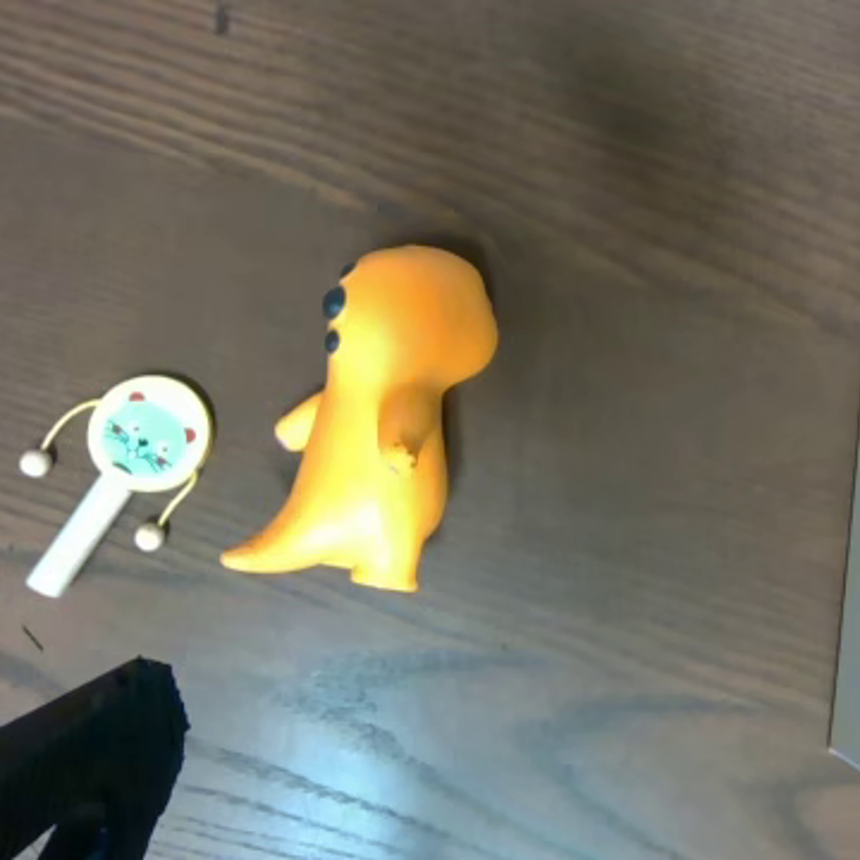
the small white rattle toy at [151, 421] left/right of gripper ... left
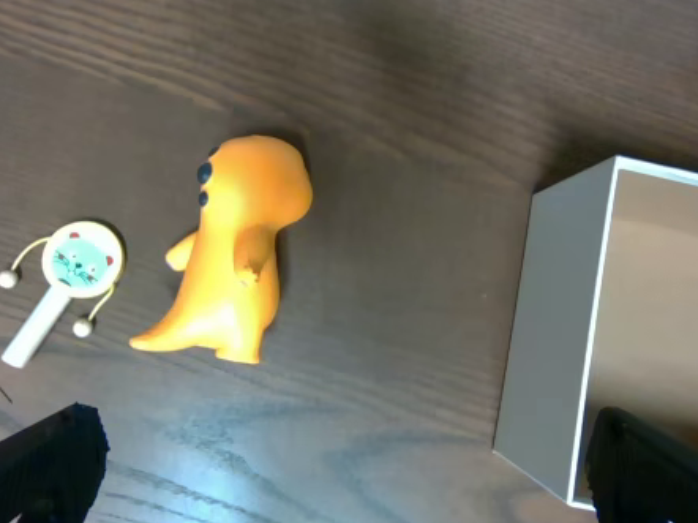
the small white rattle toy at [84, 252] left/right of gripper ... left
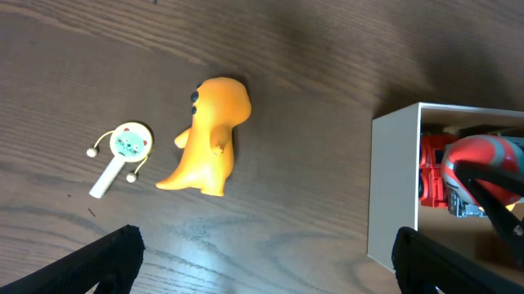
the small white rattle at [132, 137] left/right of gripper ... left
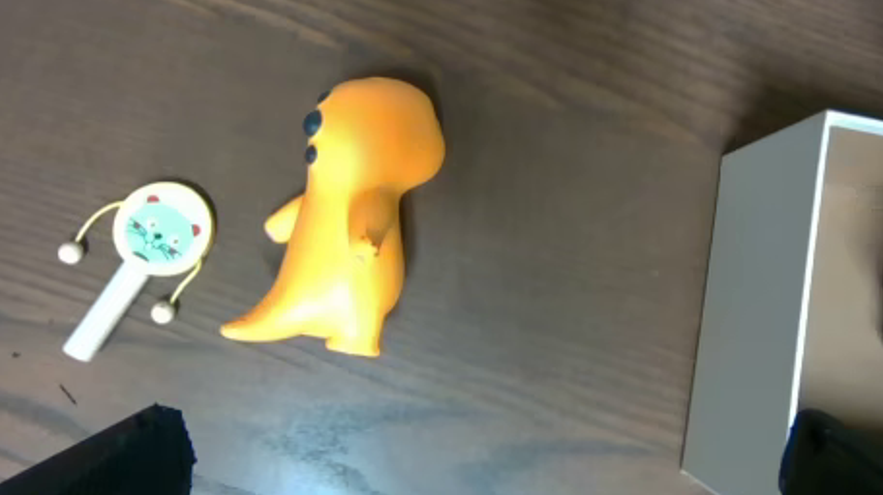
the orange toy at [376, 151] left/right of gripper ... left
